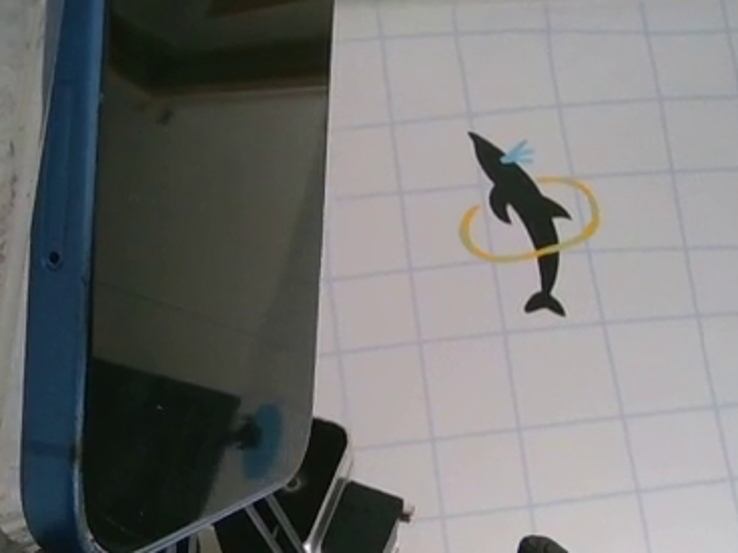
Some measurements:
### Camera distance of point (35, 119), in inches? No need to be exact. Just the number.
3

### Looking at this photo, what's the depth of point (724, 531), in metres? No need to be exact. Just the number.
0.71

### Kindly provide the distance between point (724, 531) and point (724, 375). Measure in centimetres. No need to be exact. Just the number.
14

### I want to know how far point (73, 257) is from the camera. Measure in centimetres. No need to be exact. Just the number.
8

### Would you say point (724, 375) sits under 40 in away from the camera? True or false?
True.

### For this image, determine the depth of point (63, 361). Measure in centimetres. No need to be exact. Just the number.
8

